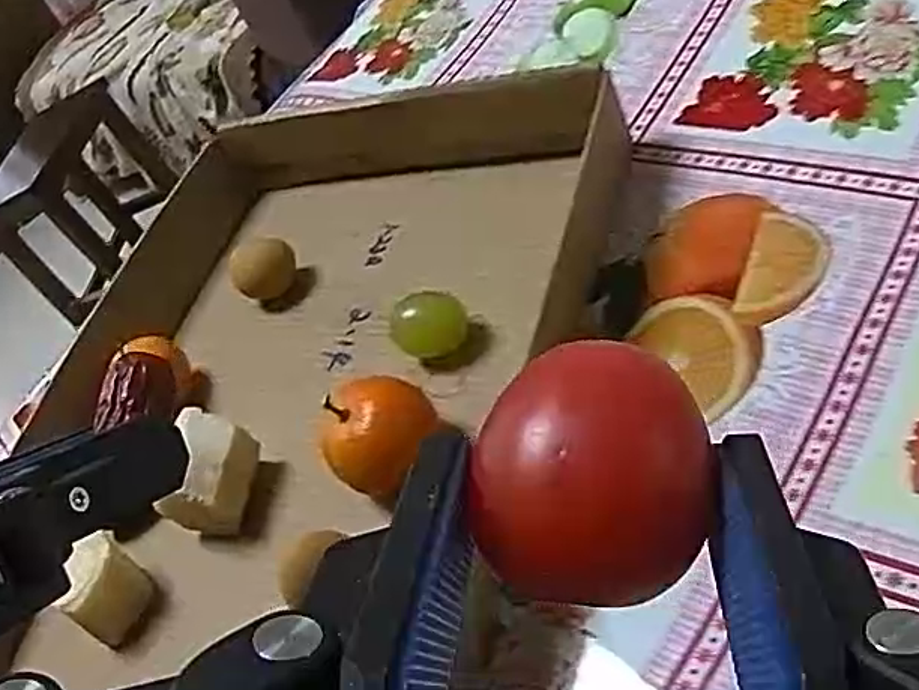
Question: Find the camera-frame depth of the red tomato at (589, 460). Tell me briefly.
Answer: Roughly 105 millimetres from the viewpoint.

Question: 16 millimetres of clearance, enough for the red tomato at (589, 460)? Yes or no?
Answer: No

